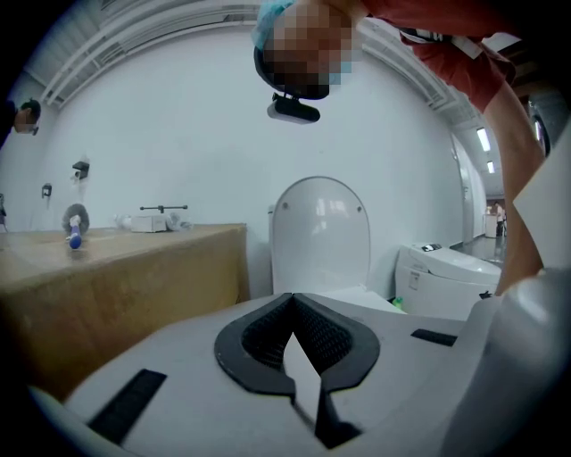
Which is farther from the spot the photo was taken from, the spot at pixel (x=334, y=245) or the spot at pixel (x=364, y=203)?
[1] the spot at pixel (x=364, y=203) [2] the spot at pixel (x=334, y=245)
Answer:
[1] the spot at pixel (x=364, y=203)
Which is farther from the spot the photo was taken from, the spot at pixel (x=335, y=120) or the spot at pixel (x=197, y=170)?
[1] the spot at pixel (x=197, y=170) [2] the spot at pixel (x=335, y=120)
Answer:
[2] the spot at pixel (x=335, y=120)
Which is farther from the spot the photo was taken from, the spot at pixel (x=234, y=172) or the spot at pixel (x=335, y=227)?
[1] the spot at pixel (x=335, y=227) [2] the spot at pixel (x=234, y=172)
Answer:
[2] the spot at pixel (x=234, y=172)
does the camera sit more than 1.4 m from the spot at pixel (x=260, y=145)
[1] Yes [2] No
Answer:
[2] No
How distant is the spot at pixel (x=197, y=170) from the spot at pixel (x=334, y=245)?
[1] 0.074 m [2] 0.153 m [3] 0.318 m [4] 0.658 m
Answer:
[4] 0.658 m
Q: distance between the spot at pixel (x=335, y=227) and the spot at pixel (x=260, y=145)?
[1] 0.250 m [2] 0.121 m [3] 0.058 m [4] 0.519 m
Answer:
[4] 0.519 m
